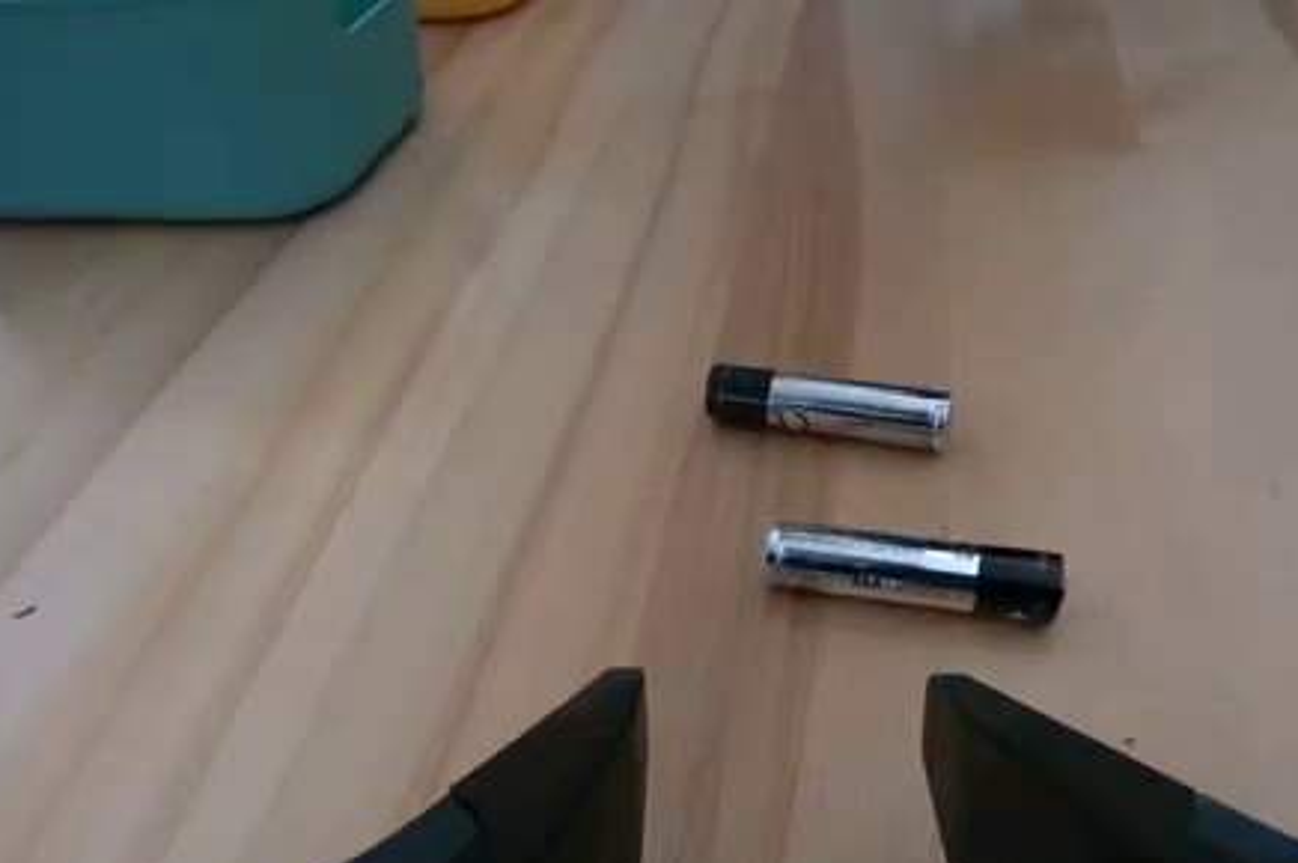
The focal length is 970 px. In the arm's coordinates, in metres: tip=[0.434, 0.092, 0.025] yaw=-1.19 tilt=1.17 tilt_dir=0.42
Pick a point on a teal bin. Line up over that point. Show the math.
Teal bin: pixel (49, 108)
Where the gripper would land: (789, 818)
Offset right in the picture: about -0.164 m
Offset up in the picture: about 0.172 m
Picture right, in the arm's axes = (cos(yaw), sin(yaw)) = (cos(-1.19), sin(-1.19)) = (0.372, -0.928)
Picture up, in the arm's axes = (-sin(yaw), cos(yaw)) = (0.928, 0.372)
Move = offset right * picture right + offset up * picture up = -0.164 * (0.372, -0.928) + 0.172 * (0.928, 0.372) = (0.099, 0.216) m
New position = tip + move = (0.434, 0.092) + (0.099, 0.216) = (0.533, 0.308) m
Length of the move = sqrt(0.099^2 + 0.216^2) = 0.238 m
Lined up before the move (within 0.02 m)? 0.238 >= 0.02, so no
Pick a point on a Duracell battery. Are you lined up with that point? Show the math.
Duracell battery: pixel (888, 415)
Where the gripper would land: (789, 818)
Offset right in the picture: about 0.022 m
Offset up in the picture: about 0.069 m
Picture right, in the arm's axes = (cos(yaw), sin(yaw)) = (cos(-1.19), sin(-1.19)) = (0.372, -0.928)
Picture up, in the arm's axes = (-sin(yaw), cos(yaw)) = (0.928, 0.372)
Move = offset right * picture right + offset up * picture up = 0.022 * (0.372, -0.928) + 0.069 * (0.928, 0.372) = (0.072, 0.005) m
New position = tip + move = (0.434, 0.092) + (0.072, 0.005) = (0.506, 0.097) m
Length of the move = sqrt(0.072^2 + 0.005^2) = 0.072 m
Lined up (within 0.02 m)? 0.072 >= 0.02, so no
